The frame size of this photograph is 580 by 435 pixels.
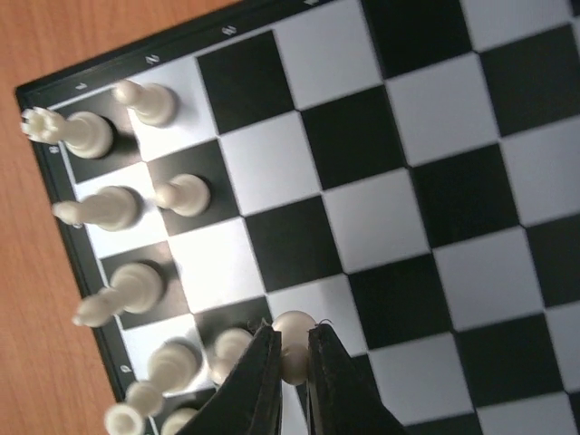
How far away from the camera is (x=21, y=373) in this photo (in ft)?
0.571

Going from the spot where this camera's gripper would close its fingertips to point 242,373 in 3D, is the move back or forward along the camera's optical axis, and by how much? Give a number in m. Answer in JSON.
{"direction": "back", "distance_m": 0.031}

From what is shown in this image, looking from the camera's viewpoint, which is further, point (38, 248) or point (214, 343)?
point (38, 248)

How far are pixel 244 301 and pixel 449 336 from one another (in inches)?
3.08

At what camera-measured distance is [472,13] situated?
0.121 meters

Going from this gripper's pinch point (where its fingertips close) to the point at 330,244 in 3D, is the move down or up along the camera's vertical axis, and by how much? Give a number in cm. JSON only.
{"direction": "up", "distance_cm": 2.4}

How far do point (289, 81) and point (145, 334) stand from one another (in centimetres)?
11.6

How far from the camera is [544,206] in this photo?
123mm

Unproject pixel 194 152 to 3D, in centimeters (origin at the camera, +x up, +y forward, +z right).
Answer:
(2.5, 13.6, -3.7)

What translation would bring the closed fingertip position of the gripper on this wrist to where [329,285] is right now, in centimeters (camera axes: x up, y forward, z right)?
(0.8, 3.9, 1.4)

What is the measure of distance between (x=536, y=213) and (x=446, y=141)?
40 millimetres

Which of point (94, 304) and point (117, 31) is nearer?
point (94, 304)

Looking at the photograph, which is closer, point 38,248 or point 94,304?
point 94,304

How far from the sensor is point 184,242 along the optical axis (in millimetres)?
140

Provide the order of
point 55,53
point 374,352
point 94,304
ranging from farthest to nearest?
point 55,53 → point 374,352 → point 94,304

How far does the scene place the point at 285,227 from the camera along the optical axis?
5.30 inches

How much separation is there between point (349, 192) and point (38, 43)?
0.154 meters

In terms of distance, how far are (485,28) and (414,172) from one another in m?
0.054

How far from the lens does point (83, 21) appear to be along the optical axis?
0.154 metres

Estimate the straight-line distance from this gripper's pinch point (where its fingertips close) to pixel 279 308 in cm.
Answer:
4.3

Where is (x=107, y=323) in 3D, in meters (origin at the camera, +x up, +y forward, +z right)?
(-0.044, 0.148, -0.077)

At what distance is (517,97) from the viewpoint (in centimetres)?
12.1

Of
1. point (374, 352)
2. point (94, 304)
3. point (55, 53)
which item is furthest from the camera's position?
point (55, 53)

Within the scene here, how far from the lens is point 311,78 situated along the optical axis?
0.424 feet

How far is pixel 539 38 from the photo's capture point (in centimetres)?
11.9

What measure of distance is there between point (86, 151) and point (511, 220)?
15.9 centimetres

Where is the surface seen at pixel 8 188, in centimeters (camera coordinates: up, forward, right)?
(1.4, 16.6, -13.3)
